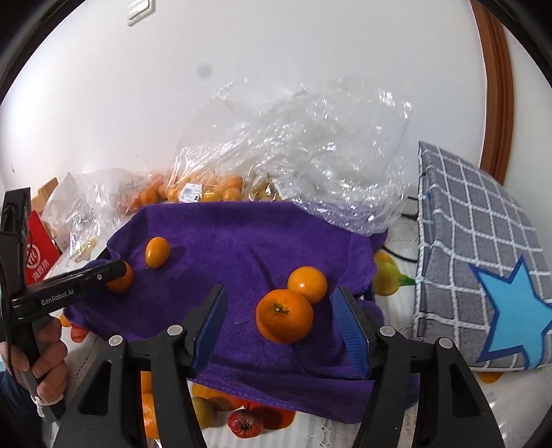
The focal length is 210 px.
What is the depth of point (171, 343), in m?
0.06
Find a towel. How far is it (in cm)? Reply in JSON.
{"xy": [248, 247], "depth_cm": 24.8}
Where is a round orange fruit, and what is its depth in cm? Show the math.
Position in the image: (284, 316)
Opposite edges: (255, 316), (313, 316)
Apparent size = 313 − 255 = 58 px
Actual size ≈ 4.1 cm
Distance from the camera = focal length × actual size ÷ apparent size = 210 × 4.1 ÷ 58 = 14.8 cm
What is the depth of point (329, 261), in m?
0.22
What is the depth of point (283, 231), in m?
0.26
